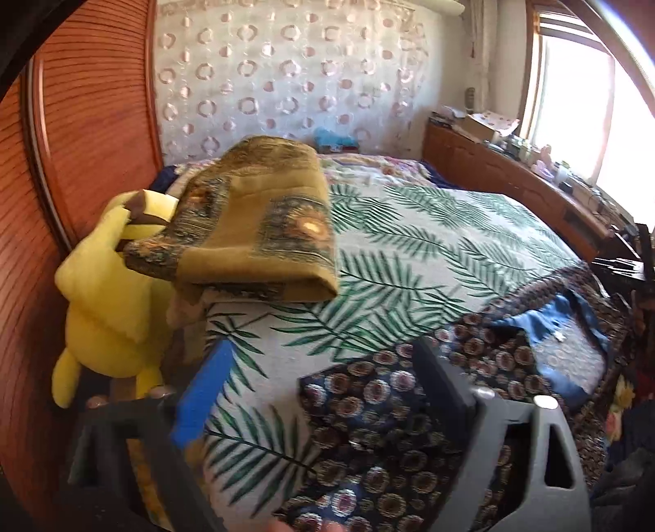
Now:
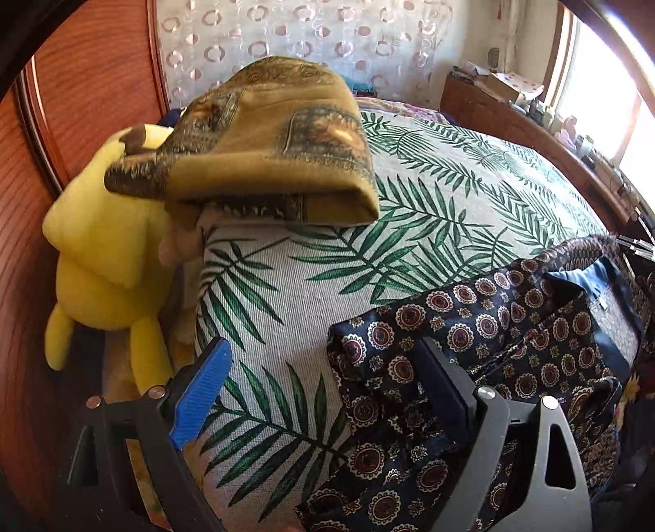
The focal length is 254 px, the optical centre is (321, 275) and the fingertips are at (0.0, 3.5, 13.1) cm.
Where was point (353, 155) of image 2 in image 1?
[317, 248]
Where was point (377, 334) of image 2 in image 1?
[335, 382]
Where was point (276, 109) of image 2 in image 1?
[258, 198]
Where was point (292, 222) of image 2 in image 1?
[273, 301]
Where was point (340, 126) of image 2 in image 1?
[309, 217]
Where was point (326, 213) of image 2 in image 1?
[297, 294]
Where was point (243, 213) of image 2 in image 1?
[235, 294]
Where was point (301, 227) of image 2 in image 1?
[280, 304]
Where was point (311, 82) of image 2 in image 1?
[288, 166]
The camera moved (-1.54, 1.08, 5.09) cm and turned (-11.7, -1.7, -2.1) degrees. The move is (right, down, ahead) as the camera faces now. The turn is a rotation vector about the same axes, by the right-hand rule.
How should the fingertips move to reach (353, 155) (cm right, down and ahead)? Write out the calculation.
Match in image 1: (317, 248)
Lens distortion: too large to triangulate
Depth by eye ~ 14.1 cm
Right of the camera ~ 1.9 cm
Down from the camera ~ -7.2 cm
From the fingertips = (right, down, depth) - fingertips = (1.9, -7.2, 14.1) - (0.0, 3.5, 13.1) = (1.9, -10.7, 1.0) cm
Between the fingers? no
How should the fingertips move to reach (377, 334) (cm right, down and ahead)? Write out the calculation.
Match in image 1: (335, 382)
Lens distortion: small
Corrected for the turn = (335, 382) rotated by (11.7, 1.7, 2.1) degrees = (339, 326)
Parallax in x = 339 - 377 = -38 px
Pixels from centre = 339 - 321 = 18 px
Depth = (focal length * move right - pixels from centre * move ahead) / parallax = (254 * (-1.54) - 18 * 5.09) / (-38) = (-391.16 - 91.62) / (-38) = -482.78 / (-38) = 12.7 cm
Right of the camera ~ 2.9 cm
Down from the camera ~ 3.1 cm
From the fingertips = (right, down, depth) - fingertips = (2.9, 3.1, 12.7) - (0.0, 3.5, 13.1) = (2.9, -0.4, -0.4) cm
Between the fingers? maybe
